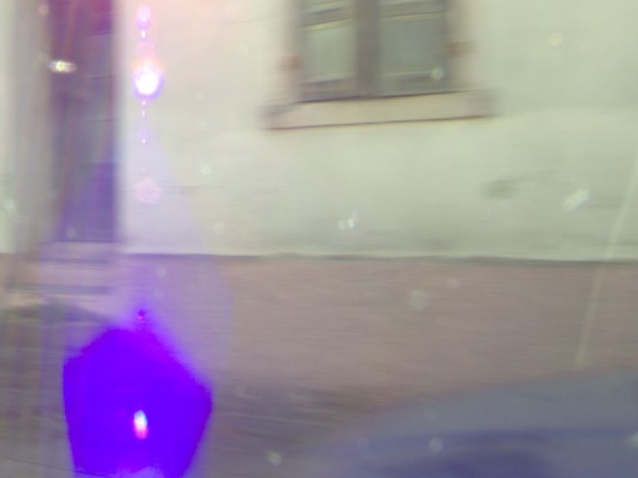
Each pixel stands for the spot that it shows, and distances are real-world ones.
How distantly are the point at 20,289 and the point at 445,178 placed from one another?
3.16 meters

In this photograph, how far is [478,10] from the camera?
16.3 feet

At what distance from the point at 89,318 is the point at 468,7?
123 inches

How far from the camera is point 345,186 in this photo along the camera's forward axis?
17.1ft

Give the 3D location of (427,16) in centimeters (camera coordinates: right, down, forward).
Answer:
(61, -126, 494)

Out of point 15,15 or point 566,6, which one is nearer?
point 566,6

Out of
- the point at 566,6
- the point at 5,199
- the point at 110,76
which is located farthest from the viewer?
the point at 110,76

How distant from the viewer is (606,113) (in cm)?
486

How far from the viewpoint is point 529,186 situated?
4.97 meters

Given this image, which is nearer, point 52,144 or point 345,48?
point 345,48

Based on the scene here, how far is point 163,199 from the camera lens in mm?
5487

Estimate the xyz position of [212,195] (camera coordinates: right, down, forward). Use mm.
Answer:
(-712, -278, 5392)

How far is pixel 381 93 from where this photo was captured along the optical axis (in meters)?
4.98

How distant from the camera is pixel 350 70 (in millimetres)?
4972

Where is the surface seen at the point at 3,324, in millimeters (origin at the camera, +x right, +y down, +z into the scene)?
(-2208, 593, 5424)

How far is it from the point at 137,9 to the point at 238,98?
3.19ft

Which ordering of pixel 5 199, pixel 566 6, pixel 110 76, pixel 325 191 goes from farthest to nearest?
1. pixel 110 76
2. pixel 5 199
3. pixel 325 191
4. pixel 566 6

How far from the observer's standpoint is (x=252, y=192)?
5319mm

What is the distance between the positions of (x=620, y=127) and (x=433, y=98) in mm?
981

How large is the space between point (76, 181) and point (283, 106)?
2087mm

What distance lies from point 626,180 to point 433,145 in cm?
101

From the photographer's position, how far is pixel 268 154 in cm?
529

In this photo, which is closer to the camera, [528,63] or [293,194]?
[528,63]
